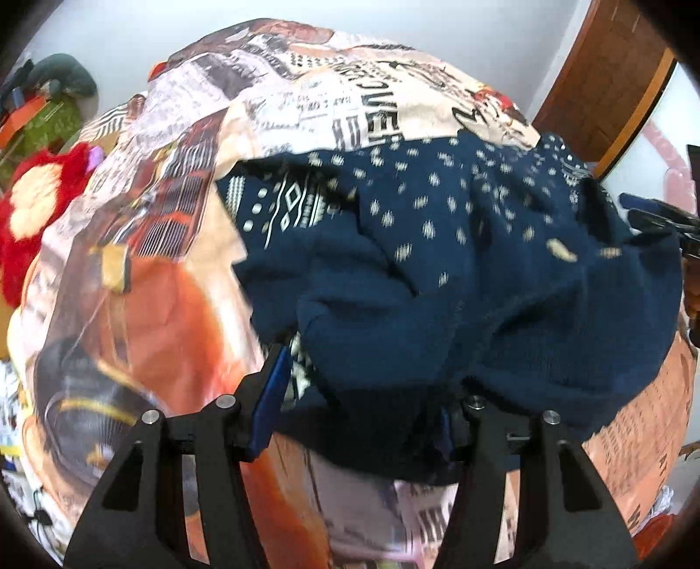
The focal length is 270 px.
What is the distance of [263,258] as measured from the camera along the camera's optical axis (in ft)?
0.594

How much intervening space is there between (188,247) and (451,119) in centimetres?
34.0

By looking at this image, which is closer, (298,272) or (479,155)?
(298,272)

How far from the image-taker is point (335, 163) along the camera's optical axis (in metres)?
0.220

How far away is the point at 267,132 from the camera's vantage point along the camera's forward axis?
0.260 m

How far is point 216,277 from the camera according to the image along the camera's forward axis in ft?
0.669

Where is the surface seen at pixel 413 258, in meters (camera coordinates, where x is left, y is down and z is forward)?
(-0.040, -0.015, 0.170)

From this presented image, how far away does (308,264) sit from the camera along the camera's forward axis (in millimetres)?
179

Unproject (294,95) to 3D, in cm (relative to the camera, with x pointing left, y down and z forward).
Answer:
(6.6, -21.8, 25.5)

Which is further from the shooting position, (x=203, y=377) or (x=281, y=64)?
(x=281, y=64)

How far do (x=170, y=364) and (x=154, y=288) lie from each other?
0.057 metres

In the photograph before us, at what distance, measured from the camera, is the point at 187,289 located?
7.15 inches

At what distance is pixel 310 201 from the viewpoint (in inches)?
9.11

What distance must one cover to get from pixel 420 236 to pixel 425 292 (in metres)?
0.042

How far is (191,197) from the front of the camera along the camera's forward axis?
22.3 cm

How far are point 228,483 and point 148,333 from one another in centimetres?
15.2

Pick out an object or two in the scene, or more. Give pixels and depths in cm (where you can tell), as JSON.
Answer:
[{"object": "navy knitted sweater", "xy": [459, 263], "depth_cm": 16.7}, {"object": "door", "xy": [612, 75]}]

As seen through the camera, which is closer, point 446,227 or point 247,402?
point 247,402
